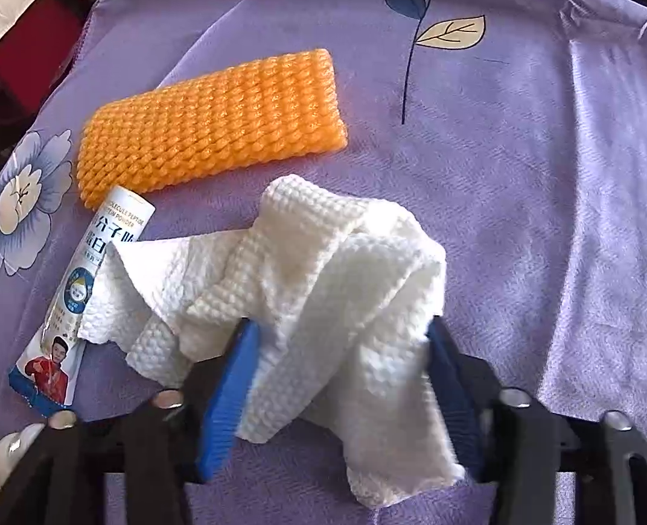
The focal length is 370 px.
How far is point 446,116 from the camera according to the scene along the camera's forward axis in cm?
15.9

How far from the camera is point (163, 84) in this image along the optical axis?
21.0cm

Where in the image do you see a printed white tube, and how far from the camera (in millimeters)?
(98,274), 138 millimeters

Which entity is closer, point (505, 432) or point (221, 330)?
point (505, 432)

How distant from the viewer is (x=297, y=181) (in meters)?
0.138

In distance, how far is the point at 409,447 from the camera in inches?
3.92

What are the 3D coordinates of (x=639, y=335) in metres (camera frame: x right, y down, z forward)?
(0.124, 0.032, 0.107)

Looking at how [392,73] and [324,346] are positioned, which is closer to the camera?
[324,346]

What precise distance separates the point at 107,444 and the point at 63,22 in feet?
4.549

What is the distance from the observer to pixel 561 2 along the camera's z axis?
15.4 centimetres

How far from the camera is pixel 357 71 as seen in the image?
179mm

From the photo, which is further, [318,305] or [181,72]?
[181,72]

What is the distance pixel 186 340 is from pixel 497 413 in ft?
0.348

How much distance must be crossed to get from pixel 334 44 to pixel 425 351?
0.583ft

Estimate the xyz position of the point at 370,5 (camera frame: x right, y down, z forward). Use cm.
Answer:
(3.0, -16.7, 20.1)

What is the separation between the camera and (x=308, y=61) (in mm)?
151

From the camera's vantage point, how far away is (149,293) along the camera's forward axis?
135 mm

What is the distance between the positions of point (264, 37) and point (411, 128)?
0.124 metres

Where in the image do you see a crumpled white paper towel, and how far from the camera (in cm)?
[333, 298], 11.5 cm

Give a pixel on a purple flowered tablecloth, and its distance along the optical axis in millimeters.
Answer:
(611, 202), 127 millimeters

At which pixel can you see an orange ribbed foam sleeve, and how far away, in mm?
(212, 117), 153 mm
